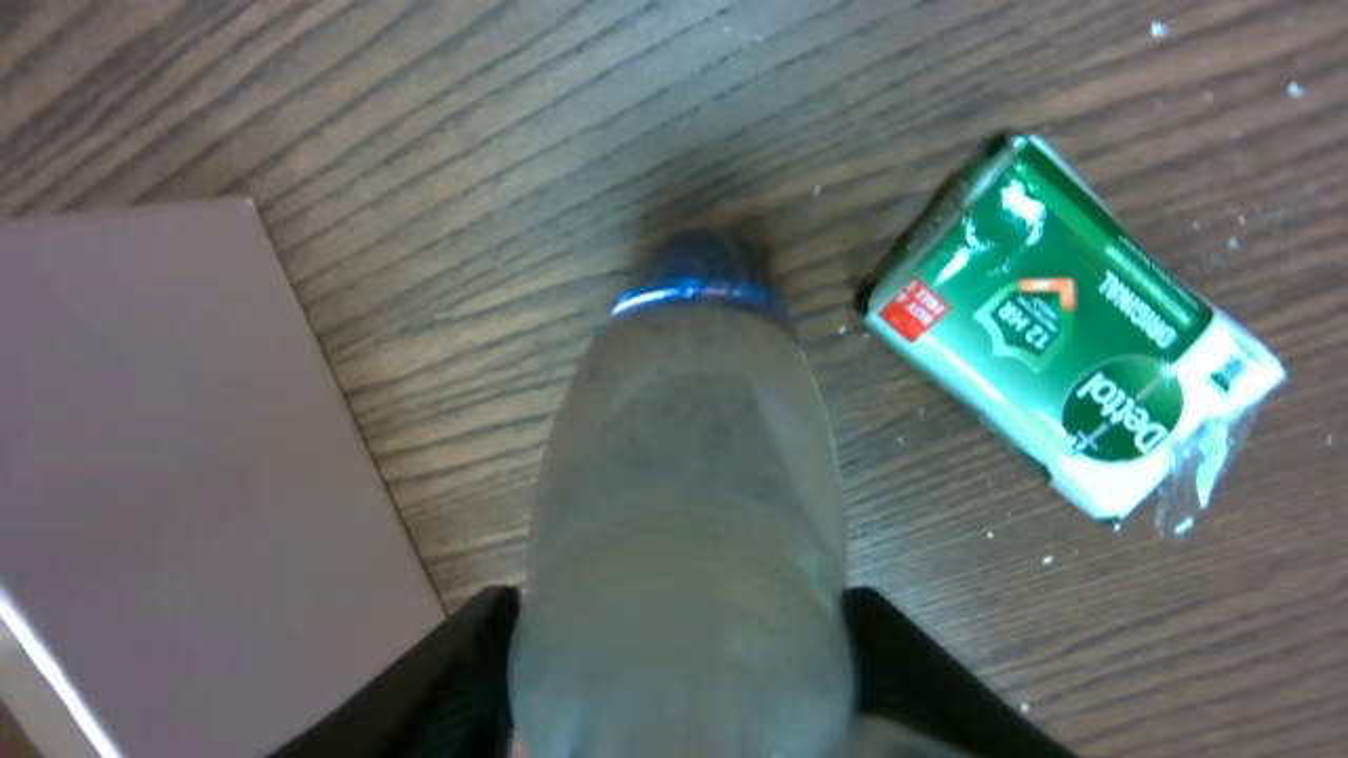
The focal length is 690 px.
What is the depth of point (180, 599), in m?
0.133
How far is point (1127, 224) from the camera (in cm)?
17.5
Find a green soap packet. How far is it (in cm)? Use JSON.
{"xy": [1018, 295], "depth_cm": 15.6}
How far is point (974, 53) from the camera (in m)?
0.166
